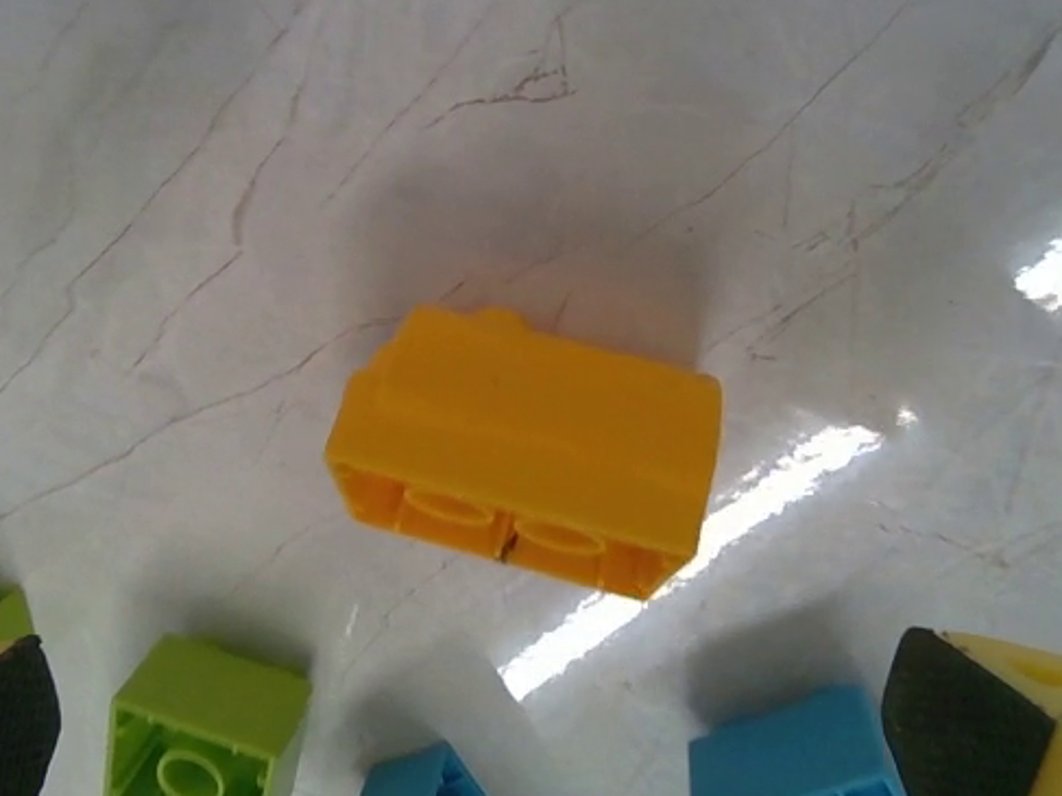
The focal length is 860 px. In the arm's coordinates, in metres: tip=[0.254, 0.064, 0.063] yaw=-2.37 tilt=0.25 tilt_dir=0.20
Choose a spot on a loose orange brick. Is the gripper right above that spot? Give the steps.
Loose orange brick: at (520, 454)
Where the gripper would land: (511, 538)
Error right in the image: about 0.002 m
Error up in the image: about 0.018 m
Image right, in the arm's axes = (cos(yaw), sin(yaw)) = (cos(-2.37), sin(-2.37)) = (-0.717, -0.697)
Image up, in the arm's axes = (-sin(yaw), cos(yaw)) = (0.697, -0.717)
Move = error right * image right + error up * image up = 0.002 * (-0.717, -0.697) + 0.018 * (0.697, -0.717) = (0.011, -0.014) m
Goal = tip + move = (0.254, 0.064) + (0.011, -0.014) = (0.265, 0.050) m
Distance to move = sqrt(0.011^2 + (-0.014)^2) = 0.018 m
Lined up (within 0.02 m)? 0.018 < 0.02, so yes
